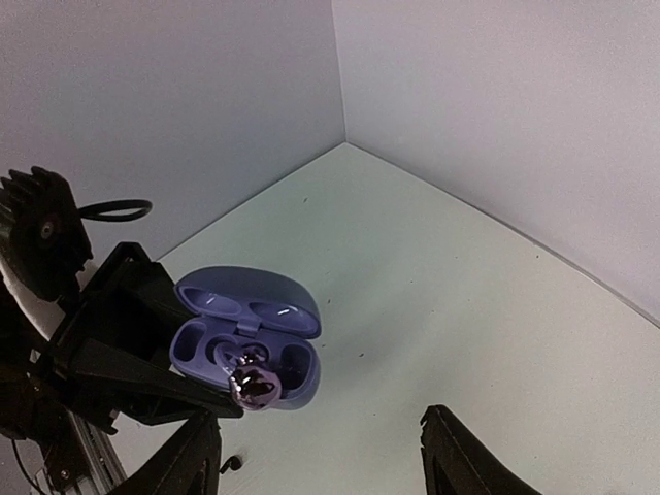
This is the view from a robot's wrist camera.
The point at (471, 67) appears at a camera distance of 46.7cm.
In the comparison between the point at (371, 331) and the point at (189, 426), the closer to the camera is the point at (189, 426).
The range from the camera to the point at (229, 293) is 12.9cm.
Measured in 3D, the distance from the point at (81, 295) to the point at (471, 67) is 56.3cm.
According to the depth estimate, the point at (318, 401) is 41.5cm from the camera.
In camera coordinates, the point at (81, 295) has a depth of 16.2cm.
